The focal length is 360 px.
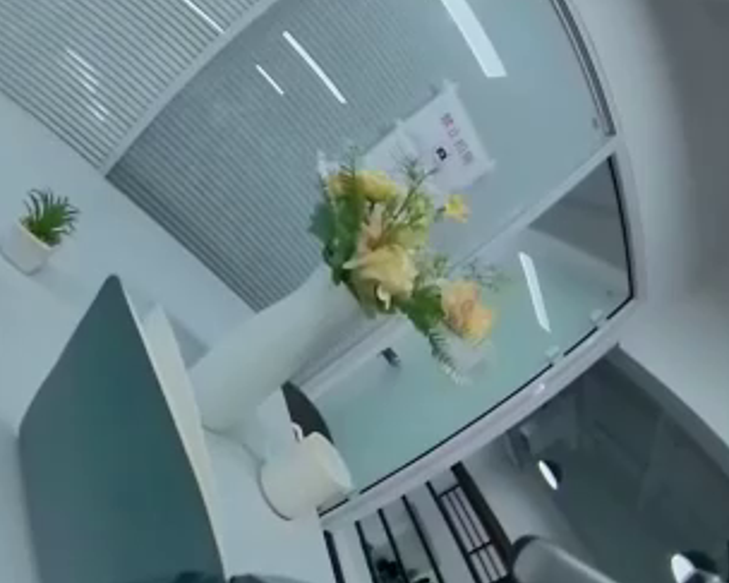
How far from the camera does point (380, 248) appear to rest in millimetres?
366

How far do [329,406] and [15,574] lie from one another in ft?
8.23

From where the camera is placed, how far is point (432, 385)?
2.25m

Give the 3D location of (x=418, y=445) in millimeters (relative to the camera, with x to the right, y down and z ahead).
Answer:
(344, 840, 2014)

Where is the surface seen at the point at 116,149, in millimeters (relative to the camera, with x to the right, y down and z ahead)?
(-665, -460, 896)

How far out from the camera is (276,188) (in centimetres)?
114.4

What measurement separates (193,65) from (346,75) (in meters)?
0.44

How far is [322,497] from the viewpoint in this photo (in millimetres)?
393

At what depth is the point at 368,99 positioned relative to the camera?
1155 mm

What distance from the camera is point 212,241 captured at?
1.11 m

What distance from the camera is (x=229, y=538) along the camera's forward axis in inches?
10.83

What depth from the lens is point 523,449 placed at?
4178 millimetres

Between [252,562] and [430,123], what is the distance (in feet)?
4.26

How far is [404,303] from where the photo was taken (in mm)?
392

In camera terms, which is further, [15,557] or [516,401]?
[516,401]

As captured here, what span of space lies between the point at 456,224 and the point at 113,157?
116.3 cm

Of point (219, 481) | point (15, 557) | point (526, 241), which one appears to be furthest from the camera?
point (526, 241)

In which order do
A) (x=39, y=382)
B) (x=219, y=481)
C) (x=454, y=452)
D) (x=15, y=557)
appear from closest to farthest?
(x=15, y=557)
(x=39, y=382)
(x=219, y=481)
(x=454, y=452)

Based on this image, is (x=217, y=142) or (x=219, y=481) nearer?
(x=219, y=481)

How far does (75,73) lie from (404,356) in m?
2.27

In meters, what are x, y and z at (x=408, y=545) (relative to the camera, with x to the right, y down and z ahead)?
(0.448, 1.760, 2.298)

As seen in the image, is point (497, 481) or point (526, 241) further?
point (497, 481)

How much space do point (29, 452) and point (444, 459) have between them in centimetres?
208.9
